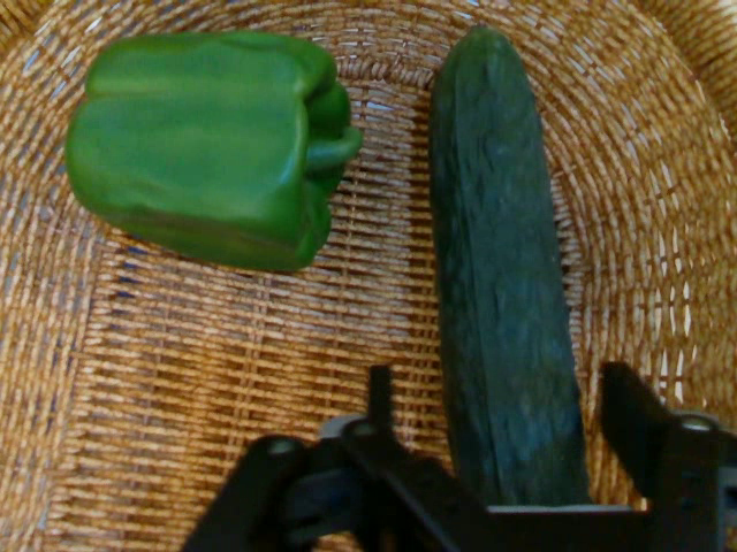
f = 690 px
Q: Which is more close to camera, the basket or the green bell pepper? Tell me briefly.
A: Going with the green bell pepper.
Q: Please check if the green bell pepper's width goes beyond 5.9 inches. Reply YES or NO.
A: NO.
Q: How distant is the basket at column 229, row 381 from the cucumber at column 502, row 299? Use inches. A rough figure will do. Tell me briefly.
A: I'd say 4 inches.
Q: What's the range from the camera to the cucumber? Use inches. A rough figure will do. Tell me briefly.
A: 8 inches from the camera.
